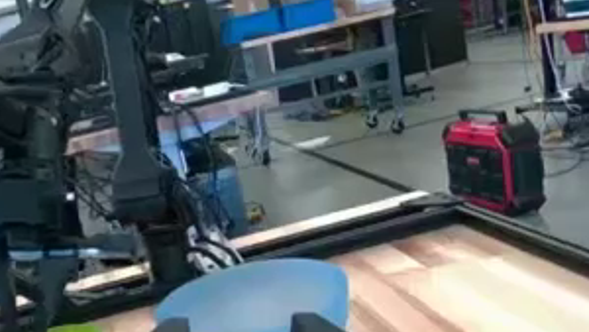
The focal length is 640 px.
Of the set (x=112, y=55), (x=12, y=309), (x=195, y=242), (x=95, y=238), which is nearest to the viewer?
(x=12, y=309)

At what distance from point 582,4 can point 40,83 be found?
401.0 cm

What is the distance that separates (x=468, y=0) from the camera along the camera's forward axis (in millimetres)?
5419

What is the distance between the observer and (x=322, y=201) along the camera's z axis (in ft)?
11.44

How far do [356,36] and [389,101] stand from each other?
0.71 m

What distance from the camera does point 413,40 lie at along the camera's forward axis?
17.289 feet

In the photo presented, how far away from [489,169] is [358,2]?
5.949ft

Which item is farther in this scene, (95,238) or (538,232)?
(538,232)

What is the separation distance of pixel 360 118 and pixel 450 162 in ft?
6.51

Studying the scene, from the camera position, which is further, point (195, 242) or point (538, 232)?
point (195, 242)

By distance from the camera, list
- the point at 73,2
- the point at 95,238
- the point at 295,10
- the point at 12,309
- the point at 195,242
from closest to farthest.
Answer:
the point at 12,309
the point at 95,238
the point at 73,2
the point at 195,242
the point at 295,10

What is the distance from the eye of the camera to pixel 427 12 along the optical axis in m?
5.23

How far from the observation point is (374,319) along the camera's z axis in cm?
61.9

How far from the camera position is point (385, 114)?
527.3 centimetres

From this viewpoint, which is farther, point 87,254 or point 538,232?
point 538,232

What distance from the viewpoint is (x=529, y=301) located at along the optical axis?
0.60 metres

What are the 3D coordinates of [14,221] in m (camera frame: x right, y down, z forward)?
(-0.214, 0.041, 0.459)

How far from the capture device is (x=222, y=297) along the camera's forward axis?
57.4cm

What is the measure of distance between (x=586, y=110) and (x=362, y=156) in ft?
4.52

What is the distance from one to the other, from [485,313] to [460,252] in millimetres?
167

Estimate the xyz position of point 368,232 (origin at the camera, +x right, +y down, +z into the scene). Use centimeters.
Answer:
(9.2, 8.9, 85.0)

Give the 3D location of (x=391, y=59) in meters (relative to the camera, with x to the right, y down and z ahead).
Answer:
(0.674, -0.753, 4.903)

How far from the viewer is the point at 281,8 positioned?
4.21 meters
